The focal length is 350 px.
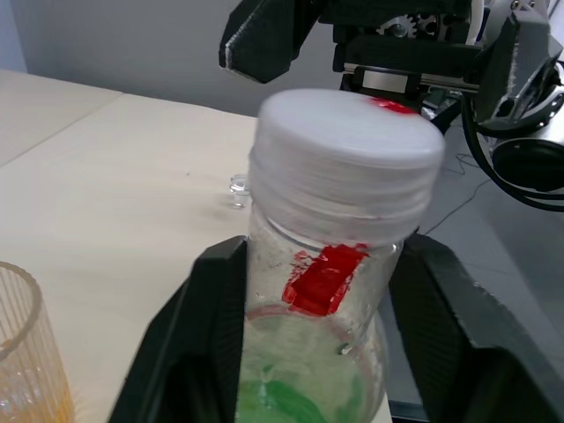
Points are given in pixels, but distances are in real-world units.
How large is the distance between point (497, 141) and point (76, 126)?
1.614ft

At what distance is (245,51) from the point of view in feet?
0.315

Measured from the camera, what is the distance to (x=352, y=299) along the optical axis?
80 mm

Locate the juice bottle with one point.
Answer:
[317,353]

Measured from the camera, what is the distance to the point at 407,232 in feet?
0.236

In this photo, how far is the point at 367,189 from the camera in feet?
0.210

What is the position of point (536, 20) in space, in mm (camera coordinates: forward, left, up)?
(87, -63, 47)

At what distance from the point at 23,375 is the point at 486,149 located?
1.048 ft

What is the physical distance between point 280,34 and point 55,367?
0.557 ft

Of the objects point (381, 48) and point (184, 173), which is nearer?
point (381, 48)

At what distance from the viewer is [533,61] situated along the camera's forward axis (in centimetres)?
8.0

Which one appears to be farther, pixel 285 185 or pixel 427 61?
pixel 427 61

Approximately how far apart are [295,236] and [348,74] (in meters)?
0.107

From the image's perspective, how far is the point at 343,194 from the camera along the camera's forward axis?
0.213 feet

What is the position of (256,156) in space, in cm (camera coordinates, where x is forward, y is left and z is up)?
(7.4, 0.5, 1.1)

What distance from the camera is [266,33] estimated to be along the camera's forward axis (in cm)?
10.1

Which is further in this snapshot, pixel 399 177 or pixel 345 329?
pixel 345 329

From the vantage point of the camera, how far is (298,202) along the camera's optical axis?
0.226 feet
